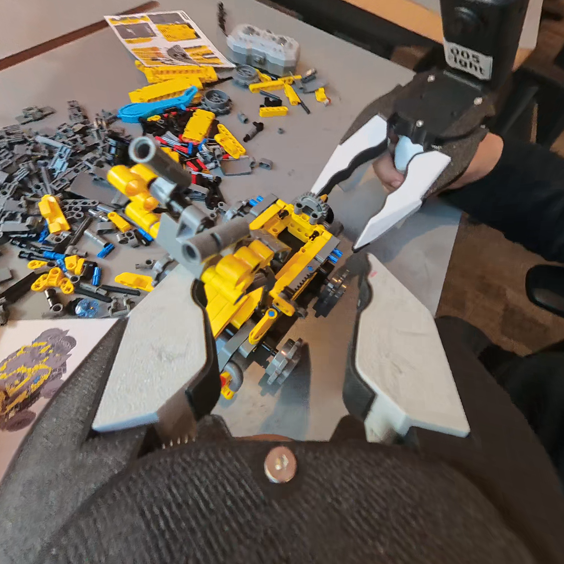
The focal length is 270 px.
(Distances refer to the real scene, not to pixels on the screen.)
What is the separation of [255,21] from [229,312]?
573 millimetres

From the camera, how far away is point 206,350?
7.7 cm

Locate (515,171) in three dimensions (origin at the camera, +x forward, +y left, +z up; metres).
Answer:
(0.277, -0.244, 0.117)

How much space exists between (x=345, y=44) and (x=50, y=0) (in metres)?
0.482

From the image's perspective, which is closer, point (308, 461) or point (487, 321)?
point (308, 461)

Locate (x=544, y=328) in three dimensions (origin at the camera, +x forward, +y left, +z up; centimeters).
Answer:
(109.7, -107.5, -19.0)

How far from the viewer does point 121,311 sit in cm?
21.9

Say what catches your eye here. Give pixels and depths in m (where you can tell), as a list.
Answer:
- yellow-and-grey brick vehicle (268, 268)
- grey table (414, 255): 0.297 m

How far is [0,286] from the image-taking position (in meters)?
0.219

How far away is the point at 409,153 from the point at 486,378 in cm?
23.3

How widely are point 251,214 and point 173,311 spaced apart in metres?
0.143

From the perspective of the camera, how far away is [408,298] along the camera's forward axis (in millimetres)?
97

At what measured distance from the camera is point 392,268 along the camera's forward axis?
0.933ft

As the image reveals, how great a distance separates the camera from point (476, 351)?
1.180ft

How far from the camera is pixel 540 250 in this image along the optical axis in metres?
0.330

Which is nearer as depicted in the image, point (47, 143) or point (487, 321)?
point (47, 143)

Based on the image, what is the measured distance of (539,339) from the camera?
3.522ft

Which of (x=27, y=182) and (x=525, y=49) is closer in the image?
(x=27, y=182)
